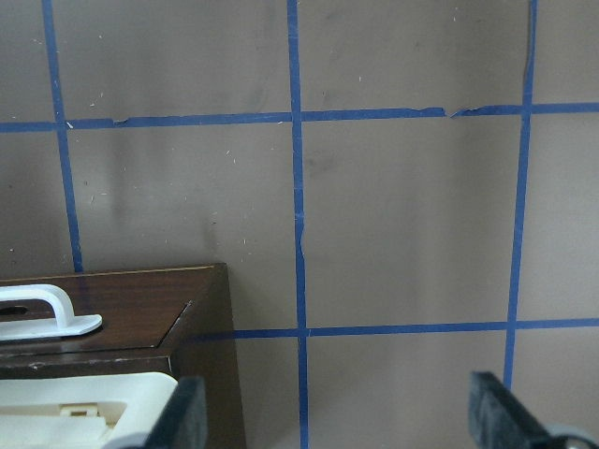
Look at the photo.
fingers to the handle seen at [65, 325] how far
0.252 m

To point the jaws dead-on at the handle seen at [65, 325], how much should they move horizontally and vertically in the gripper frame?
left 0.191 m and down 0.033 m

